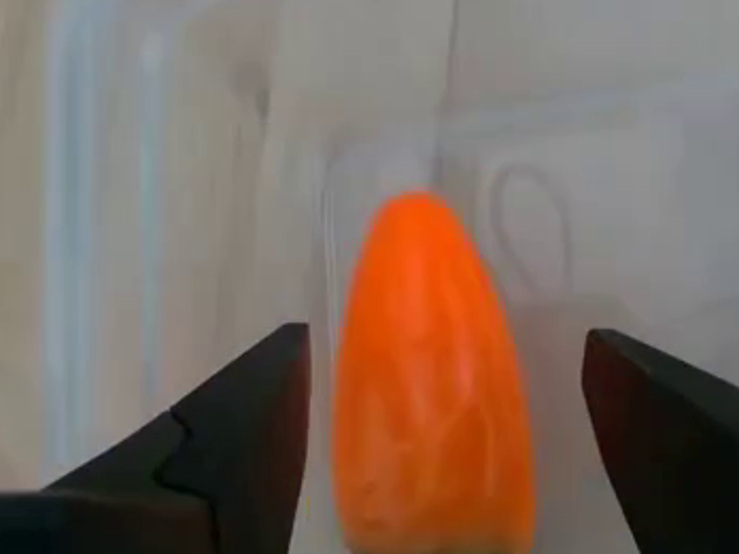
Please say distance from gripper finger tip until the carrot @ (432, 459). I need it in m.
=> 0.018 m
